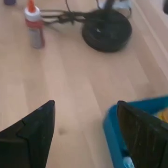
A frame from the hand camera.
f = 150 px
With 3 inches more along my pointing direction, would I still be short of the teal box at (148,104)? yes
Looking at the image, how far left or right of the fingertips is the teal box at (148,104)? 0.129 meters right to line up with the teal box at (148,104).
